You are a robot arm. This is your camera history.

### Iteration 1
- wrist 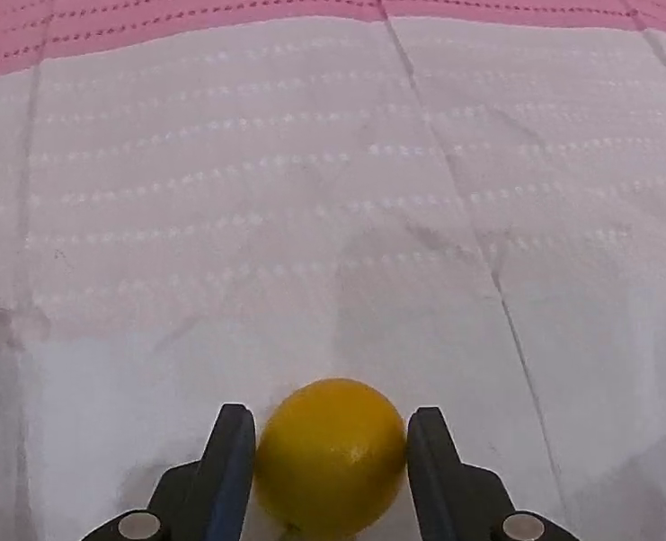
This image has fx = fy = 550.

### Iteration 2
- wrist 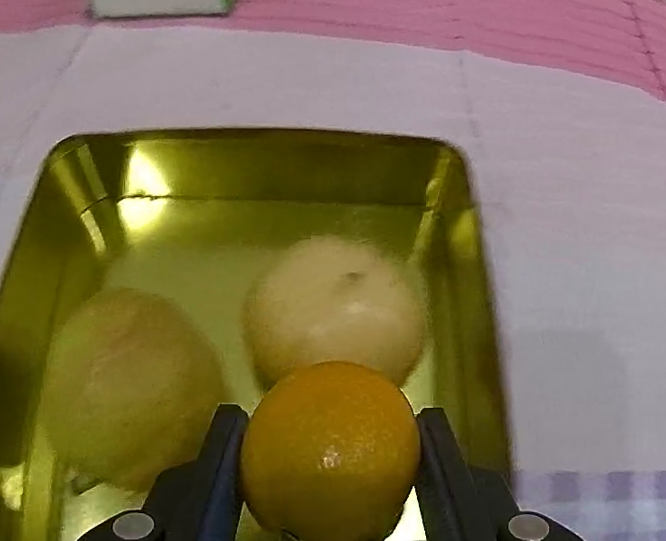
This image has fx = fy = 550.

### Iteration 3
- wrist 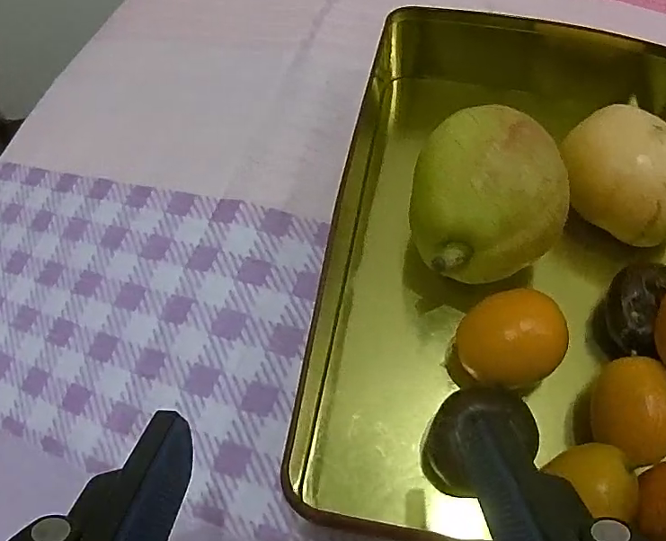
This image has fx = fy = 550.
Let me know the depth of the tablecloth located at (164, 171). About 26.9 centimetres
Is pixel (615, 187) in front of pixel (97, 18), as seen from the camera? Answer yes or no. Yes
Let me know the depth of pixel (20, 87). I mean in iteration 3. About 85.7 centimetres
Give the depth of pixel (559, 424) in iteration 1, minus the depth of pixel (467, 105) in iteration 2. -14.3 centimetres
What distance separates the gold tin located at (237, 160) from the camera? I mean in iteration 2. About 22.3 centimetres
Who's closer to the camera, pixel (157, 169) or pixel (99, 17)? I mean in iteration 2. Pixel (157, 169)
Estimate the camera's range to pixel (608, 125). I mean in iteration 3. About 20.6 centimetres
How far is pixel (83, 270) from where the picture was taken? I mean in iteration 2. About 22.9 centimetres
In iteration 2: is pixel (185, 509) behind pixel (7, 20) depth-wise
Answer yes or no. No
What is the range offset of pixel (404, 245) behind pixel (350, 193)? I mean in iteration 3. About 3.1 centimetres
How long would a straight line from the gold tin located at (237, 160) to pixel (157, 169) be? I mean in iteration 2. About 3.6 centimetres
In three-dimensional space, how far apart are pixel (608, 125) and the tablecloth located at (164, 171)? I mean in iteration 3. About 21.1 centimetres
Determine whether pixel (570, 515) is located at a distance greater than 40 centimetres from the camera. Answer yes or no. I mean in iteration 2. No
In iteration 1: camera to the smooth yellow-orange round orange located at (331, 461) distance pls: About 10.0 centimetres
